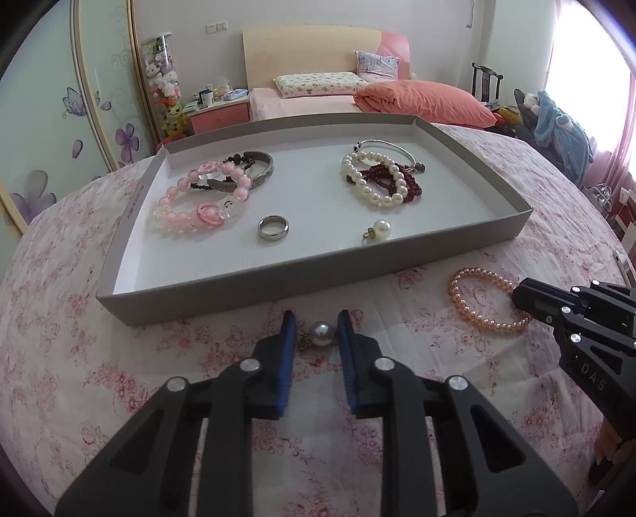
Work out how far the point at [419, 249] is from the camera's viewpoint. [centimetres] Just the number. 13.4
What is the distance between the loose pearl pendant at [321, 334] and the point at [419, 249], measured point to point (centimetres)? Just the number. 7.4
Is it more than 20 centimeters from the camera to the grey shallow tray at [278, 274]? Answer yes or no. No
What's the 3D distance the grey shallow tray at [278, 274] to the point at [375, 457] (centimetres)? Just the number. 10.1
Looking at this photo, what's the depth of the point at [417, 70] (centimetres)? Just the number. 178.9
